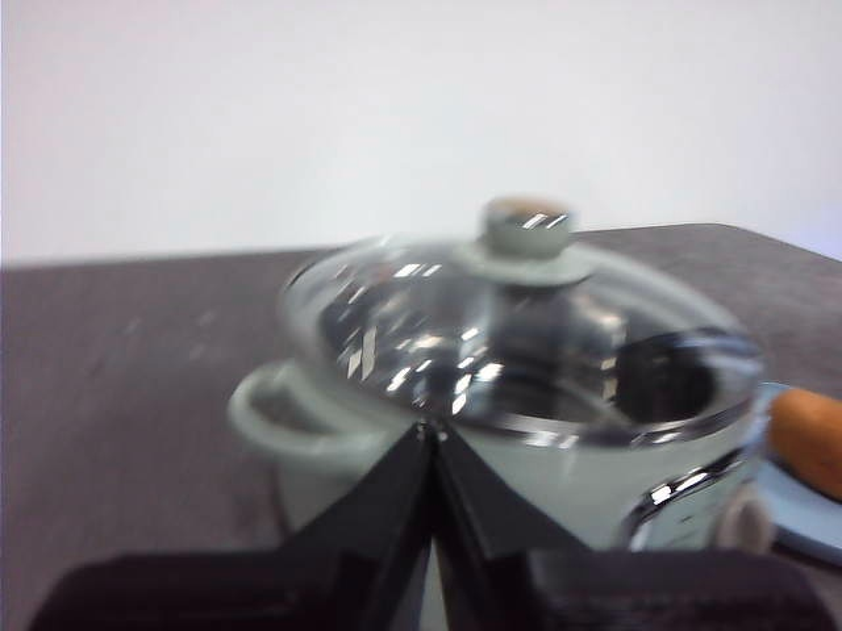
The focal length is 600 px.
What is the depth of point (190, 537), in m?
0.339
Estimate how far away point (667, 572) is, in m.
0.055
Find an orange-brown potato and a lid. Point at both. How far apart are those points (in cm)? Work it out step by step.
Orange-brown potato: at (805, 426), depth ≈ 41.4 cm
Lid: at (404, 312), depth ≈ 38.0 cm
Offset in the image plane ≈ 28.6 cm
Depth offset = 41.4 - 38.0 = 3.4 cm
Straight-line distance = √(offset in the image plane² + depth offset²) = √(28.6² + 3.4²) = 28.8 cm
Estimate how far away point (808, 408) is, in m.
0.420
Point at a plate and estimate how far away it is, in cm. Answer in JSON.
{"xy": [808, 518], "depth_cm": 39.0}
